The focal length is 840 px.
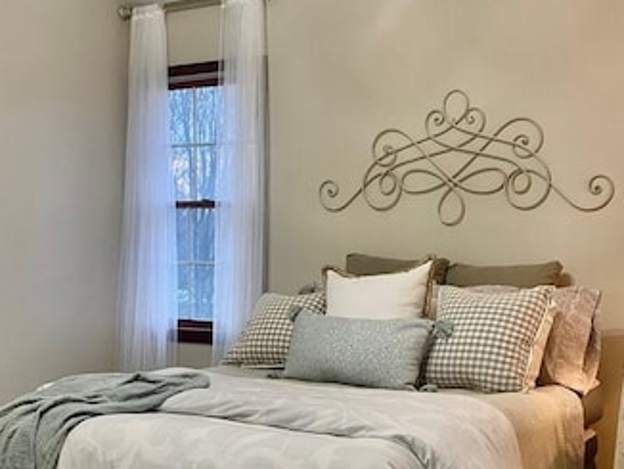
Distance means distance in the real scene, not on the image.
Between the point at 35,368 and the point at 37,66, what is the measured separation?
1531 millimetres

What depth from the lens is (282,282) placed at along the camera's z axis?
433cm

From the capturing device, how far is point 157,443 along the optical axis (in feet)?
6.86

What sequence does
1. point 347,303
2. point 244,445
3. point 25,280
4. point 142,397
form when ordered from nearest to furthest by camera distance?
point 244,445, point 142,397, point 347,303, point 25,280

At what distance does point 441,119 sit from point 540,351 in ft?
4.56

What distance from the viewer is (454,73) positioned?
388 cm

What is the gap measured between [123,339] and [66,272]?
0.49 m

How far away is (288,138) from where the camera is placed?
14.3ft

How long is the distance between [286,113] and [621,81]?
1.66 m

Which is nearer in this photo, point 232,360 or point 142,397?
point 142,397

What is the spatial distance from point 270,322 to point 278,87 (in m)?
1.45

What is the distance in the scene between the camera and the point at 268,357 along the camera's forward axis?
11.0ft

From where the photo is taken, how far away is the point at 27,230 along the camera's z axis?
4.28 metres

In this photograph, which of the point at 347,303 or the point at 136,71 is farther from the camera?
the point at 136,71

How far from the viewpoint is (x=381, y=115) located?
13.4 ft

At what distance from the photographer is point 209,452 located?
2004 mm

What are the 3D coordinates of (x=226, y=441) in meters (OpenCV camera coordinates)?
(-0.21, 0.51, 2.02)

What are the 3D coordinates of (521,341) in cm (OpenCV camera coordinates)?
(71, 37, 282)

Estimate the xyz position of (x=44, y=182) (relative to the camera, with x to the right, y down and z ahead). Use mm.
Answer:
(-1367, -257, 4386)

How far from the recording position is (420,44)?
13.1 ft

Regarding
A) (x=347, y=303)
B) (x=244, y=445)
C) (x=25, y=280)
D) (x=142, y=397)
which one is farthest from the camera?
(x=25, y=280)

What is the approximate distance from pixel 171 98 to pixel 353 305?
207 centimetres

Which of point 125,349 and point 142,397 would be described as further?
point 125,349
